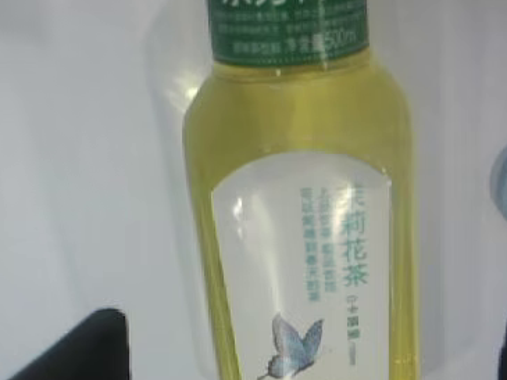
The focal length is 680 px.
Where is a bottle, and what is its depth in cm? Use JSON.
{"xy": [297, 122], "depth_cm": 15.8}
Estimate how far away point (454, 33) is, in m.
0.210
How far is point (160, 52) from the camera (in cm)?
20.8
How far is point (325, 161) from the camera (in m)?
0.158
